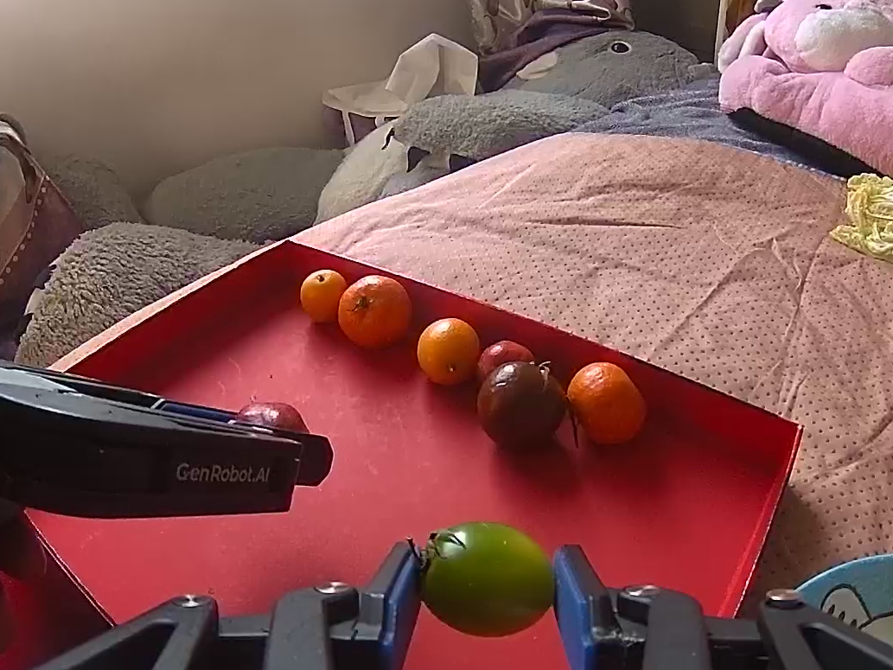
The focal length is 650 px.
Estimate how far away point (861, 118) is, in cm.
49.3
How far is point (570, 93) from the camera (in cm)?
120.3
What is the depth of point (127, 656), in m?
0.07
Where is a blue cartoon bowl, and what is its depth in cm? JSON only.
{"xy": [870, 594], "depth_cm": 22.6}
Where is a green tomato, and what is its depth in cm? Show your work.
Position in the image: (487, 578)
Edge pixels: (487, 522), (487, 635)
Apparent size = 635 - 522 = 113 px
Physical size ≈ 2.5 cm
Distance from the camera = focal length × physical size / apparent size = 650 × 2.5 / 113 = 14.4 cm
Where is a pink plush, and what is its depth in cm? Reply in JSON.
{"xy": [827, 67], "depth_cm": 55.1}
